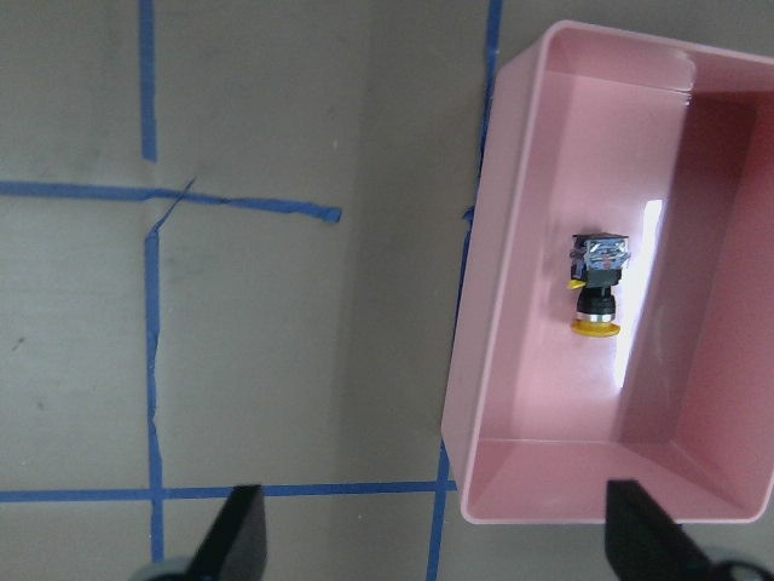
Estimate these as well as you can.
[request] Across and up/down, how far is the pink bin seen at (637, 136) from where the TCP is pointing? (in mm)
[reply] right by 178, then up by 145
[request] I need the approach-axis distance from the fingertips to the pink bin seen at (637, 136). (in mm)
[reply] 291
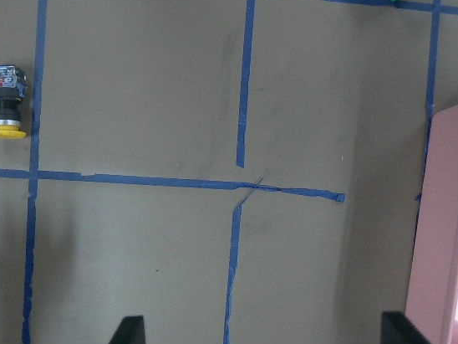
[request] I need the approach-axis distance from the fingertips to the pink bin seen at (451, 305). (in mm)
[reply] 241
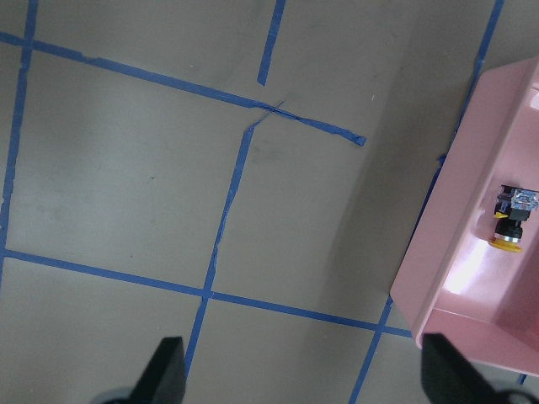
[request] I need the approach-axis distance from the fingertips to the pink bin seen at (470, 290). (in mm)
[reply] 349
